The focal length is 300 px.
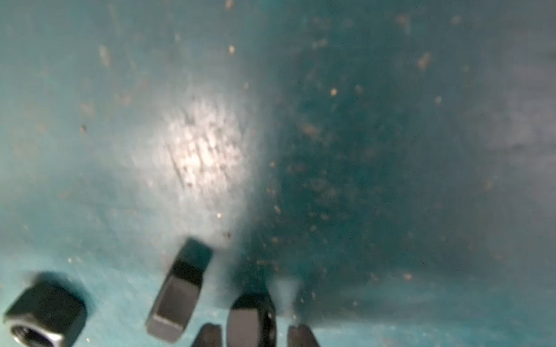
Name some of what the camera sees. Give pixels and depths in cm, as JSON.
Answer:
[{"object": "black nut", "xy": [251, 339], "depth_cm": 8.2}]

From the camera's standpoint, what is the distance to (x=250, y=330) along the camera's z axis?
3.27 inches

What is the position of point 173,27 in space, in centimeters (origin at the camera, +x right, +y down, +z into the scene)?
(-2.1, -2.7, 5.8)

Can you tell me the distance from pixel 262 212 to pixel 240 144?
0.060ft

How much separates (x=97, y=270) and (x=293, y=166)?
0.258ft

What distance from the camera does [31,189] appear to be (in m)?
0.08

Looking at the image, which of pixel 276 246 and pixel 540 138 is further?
pixel 276 246

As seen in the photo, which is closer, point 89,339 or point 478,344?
point 478,344

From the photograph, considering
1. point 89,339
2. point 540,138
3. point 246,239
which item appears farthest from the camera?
point 89,339

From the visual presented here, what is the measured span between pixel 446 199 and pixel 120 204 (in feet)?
0.27

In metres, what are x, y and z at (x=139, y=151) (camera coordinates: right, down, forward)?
(-0.035, -0.005, 0.073)

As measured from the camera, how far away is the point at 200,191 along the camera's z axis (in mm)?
77

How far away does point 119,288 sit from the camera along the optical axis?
10.2 cm

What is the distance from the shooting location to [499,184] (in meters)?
0.07

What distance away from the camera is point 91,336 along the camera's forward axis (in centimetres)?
12.2

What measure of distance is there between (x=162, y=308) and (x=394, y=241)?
0.06m

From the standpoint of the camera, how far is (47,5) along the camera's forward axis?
0.190ft

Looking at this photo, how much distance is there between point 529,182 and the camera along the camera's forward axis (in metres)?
0.07
